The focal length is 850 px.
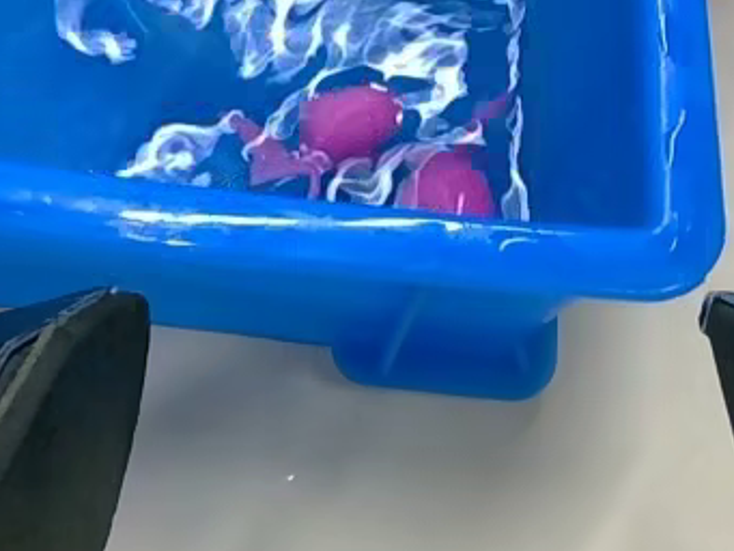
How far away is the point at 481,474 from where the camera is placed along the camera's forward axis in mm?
167

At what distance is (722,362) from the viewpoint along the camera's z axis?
0.097 meters

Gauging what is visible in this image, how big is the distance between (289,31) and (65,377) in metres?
0.127

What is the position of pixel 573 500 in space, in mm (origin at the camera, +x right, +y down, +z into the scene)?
(41, 45, 167)

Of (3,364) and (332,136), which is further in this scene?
(332,136)

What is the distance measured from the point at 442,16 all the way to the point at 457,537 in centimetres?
11.1

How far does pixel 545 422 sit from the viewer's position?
0.561ft

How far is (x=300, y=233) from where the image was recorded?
0.111 meters

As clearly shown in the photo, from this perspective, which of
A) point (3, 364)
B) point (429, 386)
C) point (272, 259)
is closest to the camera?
point (3, 364)

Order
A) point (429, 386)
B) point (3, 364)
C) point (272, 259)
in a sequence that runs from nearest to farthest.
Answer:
point (3, 364) → point (272, 259) → point (429, 386)

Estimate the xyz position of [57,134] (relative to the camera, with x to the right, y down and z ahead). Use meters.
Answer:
(-0.064, -0.029, 0.176)

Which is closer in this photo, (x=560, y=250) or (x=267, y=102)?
(x=560, y=250)

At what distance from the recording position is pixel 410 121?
179 millimetres

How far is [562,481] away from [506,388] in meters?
0.023

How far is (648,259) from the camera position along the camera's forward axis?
0.113m

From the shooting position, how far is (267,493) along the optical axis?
16.3cm

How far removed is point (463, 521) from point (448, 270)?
0.073m

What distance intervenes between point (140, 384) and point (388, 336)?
63mm

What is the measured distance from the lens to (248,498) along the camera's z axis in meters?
0.163

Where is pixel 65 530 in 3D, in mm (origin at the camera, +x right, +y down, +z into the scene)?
(-26, 22, 74)

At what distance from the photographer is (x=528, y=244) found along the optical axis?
0.368ft

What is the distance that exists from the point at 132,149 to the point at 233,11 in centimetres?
3.8
